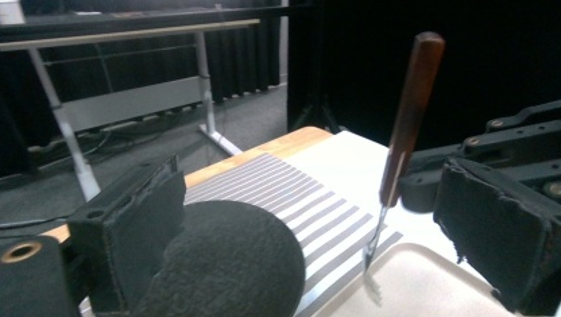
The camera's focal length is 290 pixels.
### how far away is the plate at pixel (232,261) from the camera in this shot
33 centimeters

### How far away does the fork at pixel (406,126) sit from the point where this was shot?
15 centimeters

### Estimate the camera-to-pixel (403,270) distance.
33 centimeters

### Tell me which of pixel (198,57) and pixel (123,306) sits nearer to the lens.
Pixel (123,306)

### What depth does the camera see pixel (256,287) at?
30 centimeters

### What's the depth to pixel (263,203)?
43 centimeters

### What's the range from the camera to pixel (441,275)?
32 centimeters

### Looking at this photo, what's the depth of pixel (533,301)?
6 centimeters

